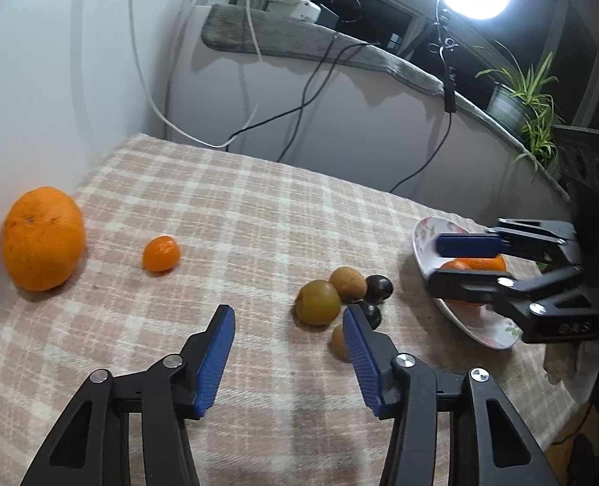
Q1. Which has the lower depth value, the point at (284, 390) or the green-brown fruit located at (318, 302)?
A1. It's the point at (284, 390).

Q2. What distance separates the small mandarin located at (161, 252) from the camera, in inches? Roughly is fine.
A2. I'd say 6 inches.

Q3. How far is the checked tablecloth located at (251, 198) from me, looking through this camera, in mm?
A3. 255 millimeters from the camera.

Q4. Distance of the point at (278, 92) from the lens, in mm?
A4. Maybe 395 millimeters.

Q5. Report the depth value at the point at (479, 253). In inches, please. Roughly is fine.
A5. Close to 6 inches.

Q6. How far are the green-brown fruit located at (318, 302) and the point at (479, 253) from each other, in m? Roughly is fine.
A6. Just about 0.13 meters.

